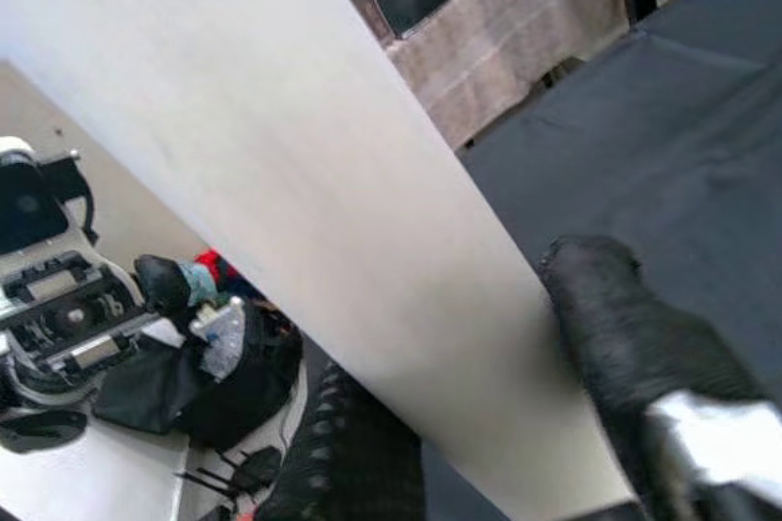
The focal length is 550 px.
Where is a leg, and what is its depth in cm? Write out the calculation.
Pixel: (271, 185)
Endpoints: (270, 297), (430, 118)
Size in pixels = sqrt((430 - 270)^2 + (297 - 118)^2) = 240 px
Real size ≈ 2.7 cm
Distance = focal length * real size / size in pixels = 550 * 2.7 / 240 = 6.2 cm
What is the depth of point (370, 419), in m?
0.075
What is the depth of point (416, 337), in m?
0.068
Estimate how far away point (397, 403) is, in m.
0.073
